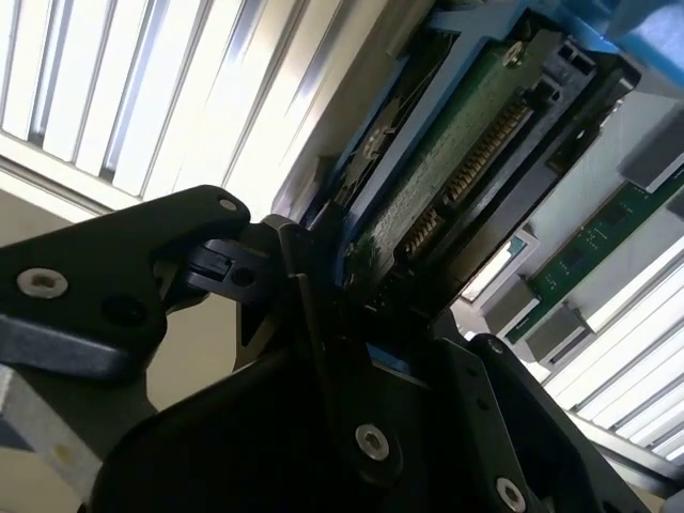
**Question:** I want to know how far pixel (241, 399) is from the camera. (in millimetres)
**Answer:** 73 mm

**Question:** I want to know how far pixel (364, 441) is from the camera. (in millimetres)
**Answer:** 66 mm

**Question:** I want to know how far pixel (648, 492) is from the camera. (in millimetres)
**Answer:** 356 mm

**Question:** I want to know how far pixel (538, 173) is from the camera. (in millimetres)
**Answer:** 95 mm

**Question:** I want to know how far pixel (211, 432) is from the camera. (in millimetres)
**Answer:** 65 mm

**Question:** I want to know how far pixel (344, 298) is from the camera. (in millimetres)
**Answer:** 103 mm

